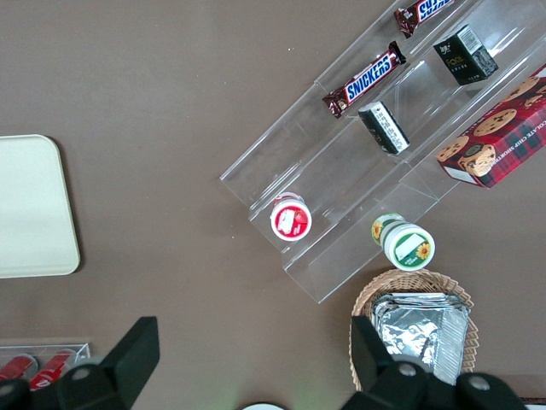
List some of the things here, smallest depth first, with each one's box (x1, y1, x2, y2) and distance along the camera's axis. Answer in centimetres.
- white red-labeled jar: [372, 214, 435, 272], 37.5 cm
- chocolate candy bar: [358, 102, 410, 155], 41.0 cm
- white red-labeled jar: [270, 192, 312, 242], 41.3 cm
- chocolate candy bar: [322, 42, 406, 118], 48.7 cm
- clear plastic bin: [221, 0, 480, 208], 58.1 cm
- silver foil package: [372, 293, 470, 385], 58.5 cm
- clear plastic display rack: [221, 0, 546, 302], 60.3 cm
- round wicker basket: [349, 269, 479, 390], 62.2 cm

